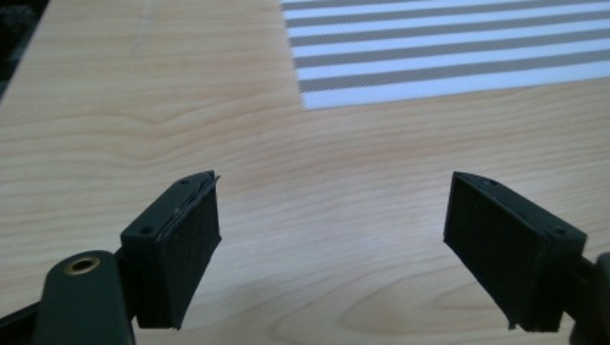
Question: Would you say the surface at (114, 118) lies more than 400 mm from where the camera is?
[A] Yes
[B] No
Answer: [B] No

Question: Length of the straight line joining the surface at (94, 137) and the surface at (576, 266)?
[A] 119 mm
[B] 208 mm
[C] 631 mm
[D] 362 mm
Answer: [B] 208 mm

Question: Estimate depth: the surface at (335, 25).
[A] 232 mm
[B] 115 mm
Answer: [A] 232 mm

